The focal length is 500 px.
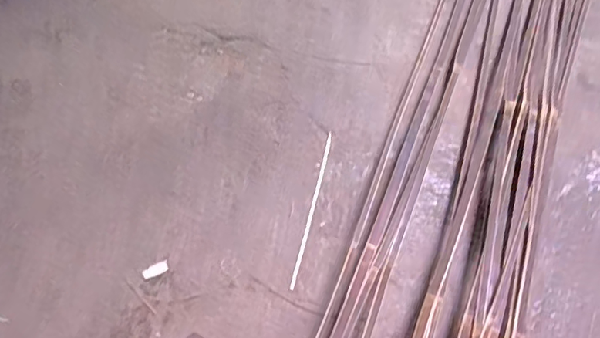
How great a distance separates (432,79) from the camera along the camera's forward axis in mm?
829

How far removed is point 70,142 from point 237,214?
0.311 m

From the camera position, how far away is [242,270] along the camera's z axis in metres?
0.683

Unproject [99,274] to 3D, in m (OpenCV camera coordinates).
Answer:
(-0.275, 0.145, 0.681)

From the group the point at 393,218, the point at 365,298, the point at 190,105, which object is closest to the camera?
the point at 365,298

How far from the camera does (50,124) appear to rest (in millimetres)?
821

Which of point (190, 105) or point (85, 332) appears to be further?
point (190, 105)

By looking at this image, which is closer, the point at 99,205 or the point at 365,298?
the point at 365,298

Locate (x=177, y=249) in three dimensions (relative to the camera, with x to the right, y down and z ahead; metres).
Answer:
(-0.173, 0.114, 0.701)

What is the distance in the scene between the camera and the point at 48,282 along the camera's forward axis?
2.228 feet

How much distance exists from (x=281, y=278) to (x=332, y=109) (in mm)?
300

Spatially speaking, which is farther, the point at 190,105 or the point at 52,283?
the point at 190,105

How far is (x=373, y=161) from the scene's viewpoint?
0.770 meters

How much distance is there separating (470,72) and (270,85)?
344 mm

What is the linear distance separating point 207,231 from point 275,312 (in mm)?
158

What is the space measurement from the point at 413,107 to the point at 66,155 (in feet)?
1.845

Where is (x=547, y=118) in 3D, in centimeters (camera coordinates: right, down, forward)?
(38.1, -7.8, 76.1)

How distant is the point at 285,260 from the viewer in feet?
2.268

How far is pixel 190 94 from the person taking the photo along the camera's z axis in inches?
33.28

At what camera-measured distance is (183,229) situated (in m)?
0.722

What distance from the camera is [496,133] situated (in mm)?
761

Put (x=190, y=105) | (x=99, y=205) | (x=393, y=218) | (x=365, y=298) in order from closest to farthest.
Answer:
(x=365, y=298)
(x=393, y=218)
(x=99, y=205)
(x=190, y=105)

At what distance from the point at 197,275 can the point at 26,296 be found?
0.750 ft
